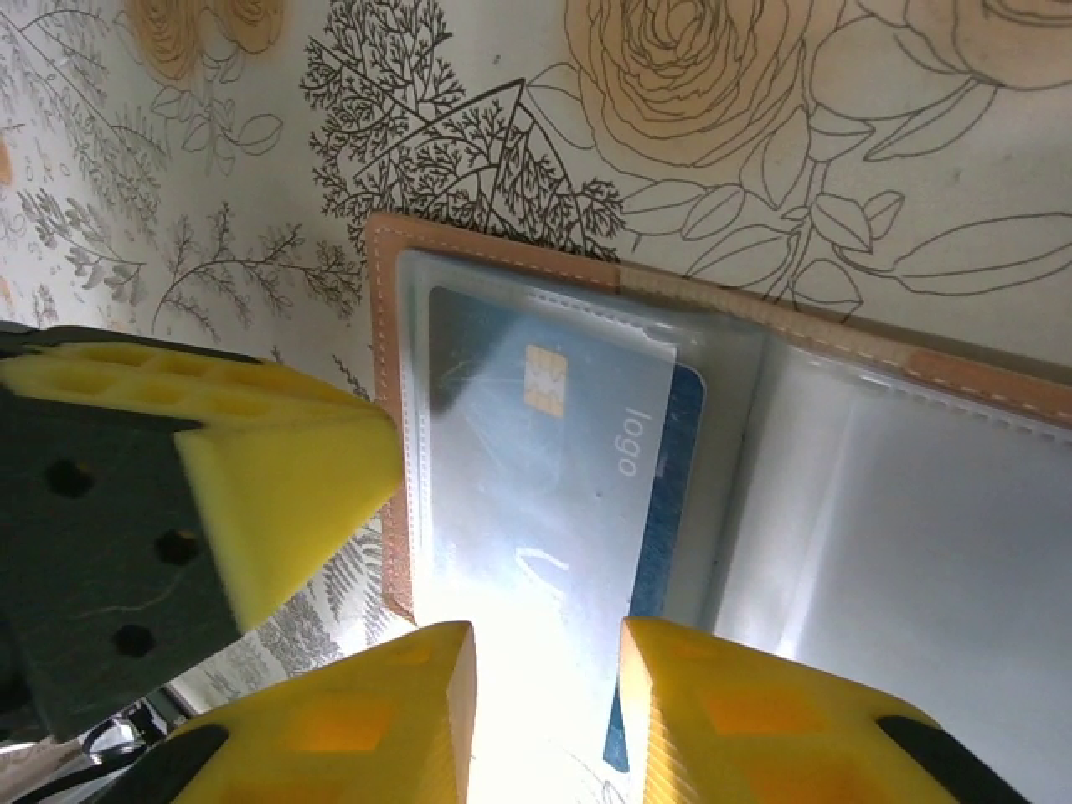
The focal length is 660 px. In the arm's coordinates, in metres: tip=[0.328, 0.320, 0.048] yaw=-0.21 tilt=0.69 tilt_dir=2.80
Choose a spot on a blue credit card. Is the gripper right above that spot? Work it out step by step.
Blue credit card: at (555, 469)
Where the gripper would land: (644, 565)
Offset right in the image ~ -0.019 m
Offset up in the image ~ 0.012 m
Image right, in the arm's axes = (cos(yaw), sin(yaw)) = (cos(-0.21), sin(-0.21)) = (0.978, -0.208)
Image up, in the arm's axes = (-sin(yaw), cos(yaw)) = (0.208, 0.978)
Move = offset right * image right + offset up * image up = -0.019 * (0.978, -0.208) + 0.012 * (0.208, 0.978) = (-0.016, 0.016) m
Goal = tip + move = (0.328, 0.320) + (-0.016, 0.016) = (0.312, 0.336) m
Length of the move = sqrt((-0.016)**2 + 0.016**2) = 0.023 m
Lined up (within 0.02 m)? 0.023 >= 0.02, so no
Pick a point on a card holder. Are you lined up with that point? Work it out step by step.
Card holder: at (389, 319)
Where the gripper would land: (644, 565)
Offset right in the image ~ -0.069 m
Offset up in the image ~ 0.033 m
Image right, in the arm's axes = (cos(yaw), sin(yaw)) = (cos(-0.21), sin(-0.21)) = (0.978, -0.208)
Image up, in the arm's axes = (-sin(yaw), cos(yaw)) = (0.208, 0.978)
Move = offset right * image right + offset up * image up = -0.069 * (0.978, -0.208) + 0.033 * (0.208, 0.978) = (-0.061, 0.047) m
Goal = tip + move = (0.328, 0.320) + (-0.061, 0.047) = (0.267, 0.367) m
Length of the move = sqrt((-0.061)**2 + 0.047**2) = 0.077 m
Lined up (within 0.02 m)? 0.077 >= 0.02, so no
